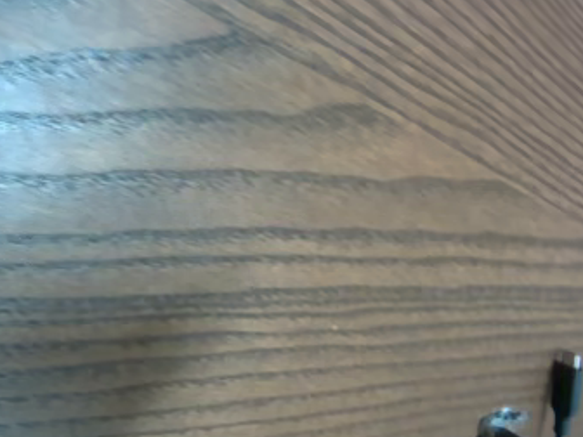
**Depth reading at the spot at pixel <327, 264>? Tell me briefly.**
16.7 cm from the camera.

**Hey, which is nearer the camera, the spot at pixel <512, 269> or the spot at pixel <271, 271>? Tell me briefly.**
The spot at pixel <271, 271> is the nearer one.

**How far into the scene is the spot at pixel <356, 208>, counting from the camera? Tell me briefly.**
Looks like 17.2 cm.

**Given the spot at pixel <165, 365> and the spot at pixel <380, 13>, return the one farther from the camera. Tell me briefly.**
Probably the spot at pixel <380, 13>.

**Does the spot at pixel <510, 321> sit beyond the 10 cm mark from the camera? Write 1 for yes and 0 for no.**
1

